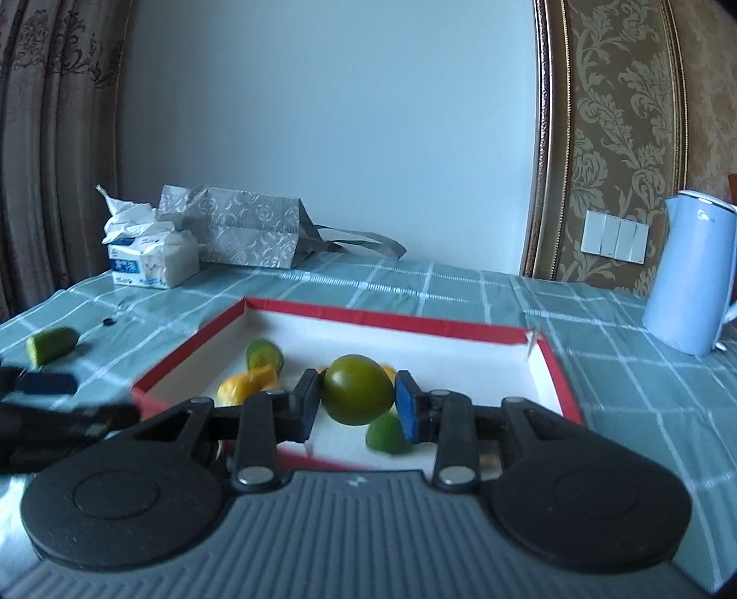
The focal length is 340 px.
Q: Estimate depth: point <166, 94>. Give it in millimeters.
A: Estimated at 816 mm.
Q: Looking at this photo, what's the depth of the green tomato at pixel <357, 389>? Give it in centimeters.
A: Looks like 13.3 cm.
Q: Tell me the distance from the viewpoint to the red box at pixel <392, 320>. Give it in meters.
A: Looks like 0.346 m.
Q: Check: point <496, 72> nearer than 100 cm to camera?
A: Yes.
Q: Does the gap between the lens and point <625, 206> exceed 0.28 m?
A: Yes.
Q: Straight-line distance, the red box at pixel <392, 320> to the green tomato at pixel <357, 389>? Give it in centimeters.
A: Estimated: 21.6 cm.
